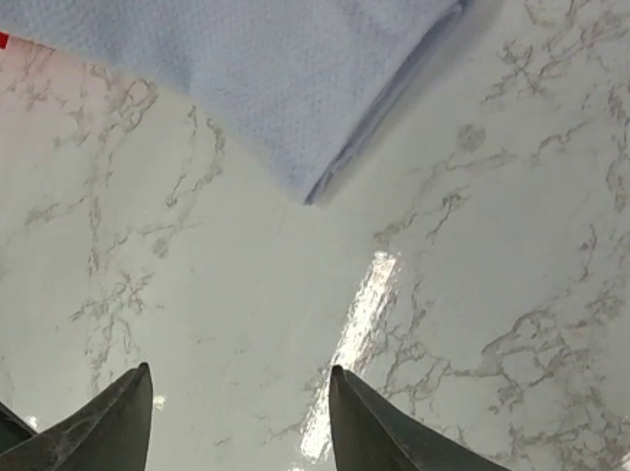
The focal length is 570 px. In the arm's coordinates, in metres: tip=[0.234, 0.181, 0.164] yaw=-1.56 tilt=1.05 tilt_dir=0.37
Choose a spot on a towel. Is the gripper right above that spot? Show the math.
Towel: pixel (297, 49)
Spot straight below the gripper: (403, 367)
Error right in the image ≈ -0.045 m
Error up in the image ≈ 0.168 m
Image right, in the arm's axes = (cos(yaw), sin(yaw)) = (cos(-1.56), sin(-1.56)) = (0.011, -1.000)
Image up, in the arm's axes = (-sin(yaw), cos(yaw)) = (1.000, 0.011)
Move = error right × image right + error up × image up = -0.045 × (0.011, -1.000) + 0.168 × (1.000, 0.011) = (0.168, 0.047) m
New position = tip + move = (0.234, 0.181) + (0.168, 0.047) = (0.402, 0.228) m
Distance to move = √(0.168² + 0.047²) = 0.174 m
Lined up (within 0.02 m)? 0.174 ≥ 0.02, so no
